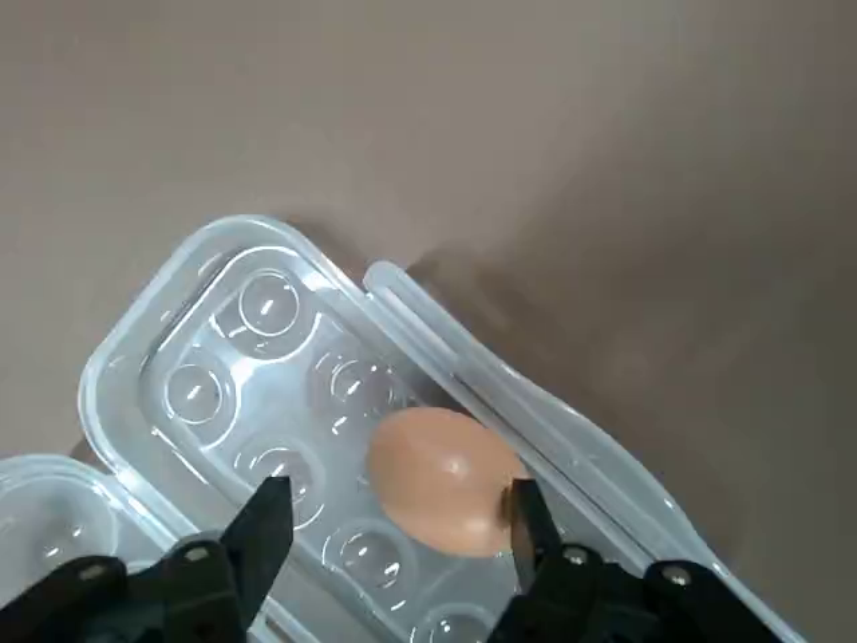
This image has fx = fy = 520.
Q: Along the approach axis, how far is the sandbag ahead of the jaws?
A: can't see any sandbag
